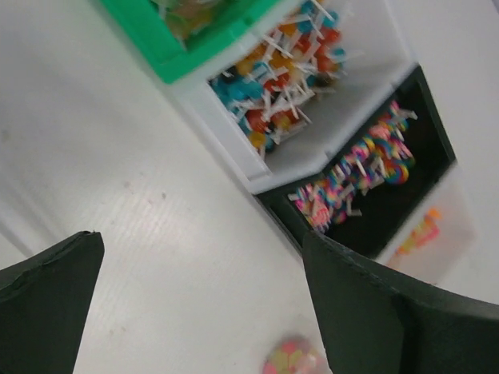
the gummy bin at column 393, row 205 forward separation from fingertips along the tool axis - 137 mm
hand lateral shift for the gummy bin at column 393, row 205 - 194 mm right
